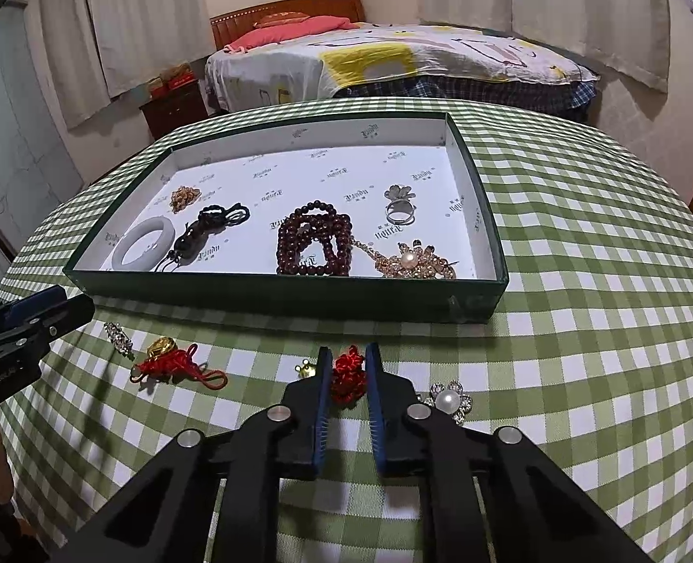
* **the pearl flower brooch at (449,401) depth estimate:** 111 mm
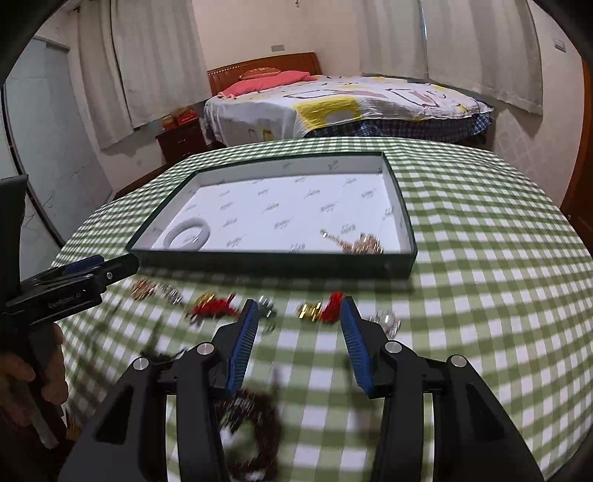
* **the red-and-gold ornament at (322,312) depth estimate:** 168 mm
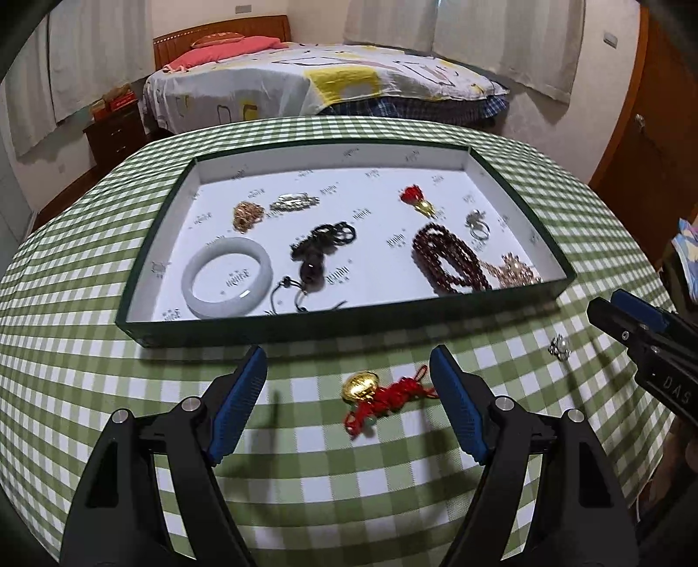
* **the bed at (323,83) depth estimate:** 446 mm
